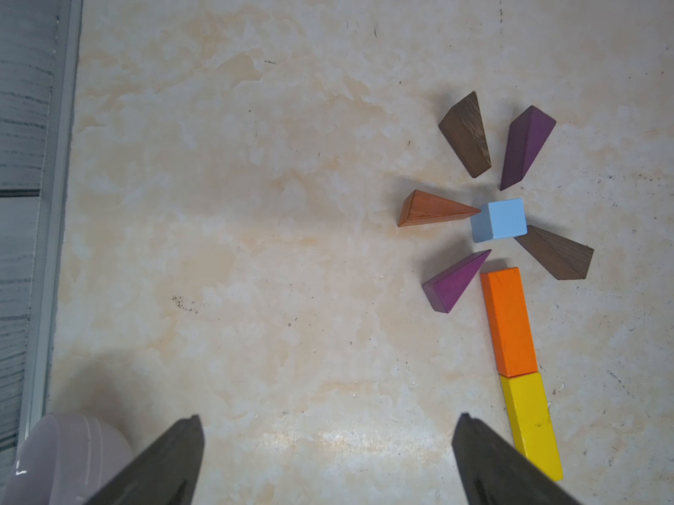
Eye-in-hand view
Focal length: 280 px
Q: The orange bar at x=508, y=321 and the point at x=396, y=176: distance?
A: roughly 15.7 centimetres
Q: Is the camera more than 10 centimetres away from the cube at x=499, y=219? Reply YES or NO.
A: YES
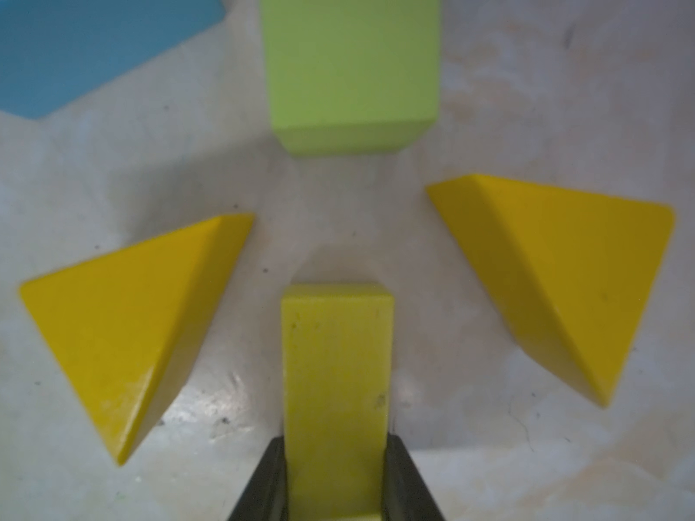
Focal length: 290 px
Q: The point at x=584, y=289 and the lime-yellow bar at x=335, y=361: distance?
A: roughly 5.5 centimetres
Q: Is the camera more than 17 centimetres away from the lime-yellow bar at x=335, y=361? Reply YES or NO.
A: NO
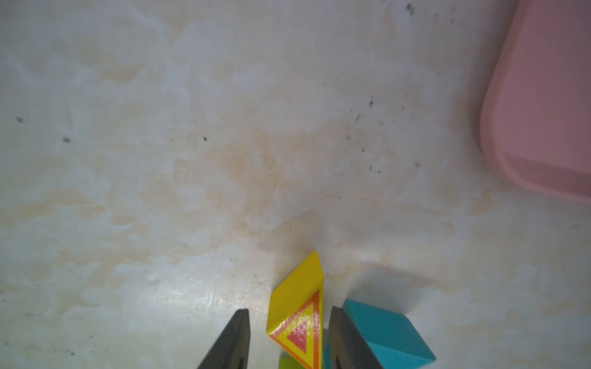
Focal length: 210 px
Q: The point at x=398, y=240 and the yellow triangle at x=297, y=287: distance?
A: roughly 6.1 centimetres
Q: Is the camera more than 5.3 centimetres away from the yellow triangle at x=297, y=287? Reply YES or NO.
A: YES
